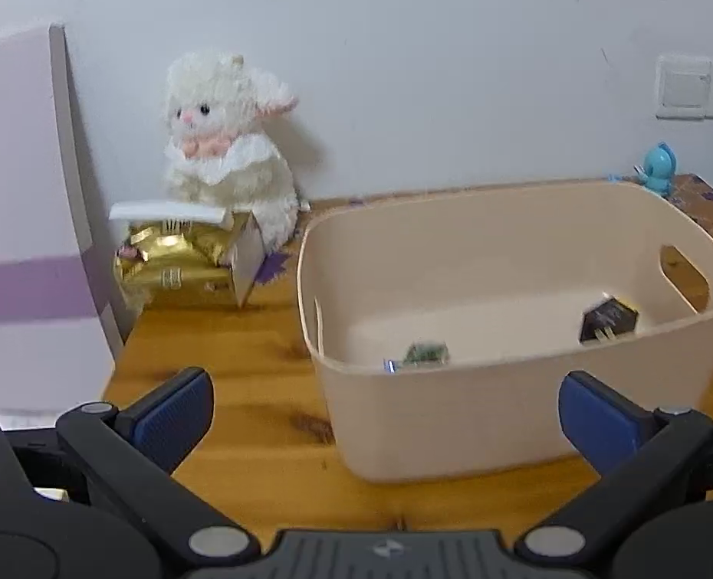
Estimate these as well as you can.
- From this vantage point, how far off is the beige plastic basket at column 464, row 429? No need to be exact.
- 325 millimeters
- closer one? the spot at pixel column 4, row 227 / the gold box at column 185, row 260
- The gold box at column 185, row 260
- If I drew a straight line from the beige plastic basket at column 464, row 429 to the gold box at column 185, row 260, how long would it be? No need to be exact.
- 349 millimeters
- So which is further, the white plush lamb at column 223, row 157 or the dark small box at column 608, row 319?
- The white plush lamb
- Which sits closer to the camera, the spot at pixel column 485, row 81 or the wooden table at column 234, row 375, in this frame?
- The wooden table at column 234, row 375
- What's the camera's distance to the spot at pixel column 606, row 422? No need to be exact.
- 113 millimeters
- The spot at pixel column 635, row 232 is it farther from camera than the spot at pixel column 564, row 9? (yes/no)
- No
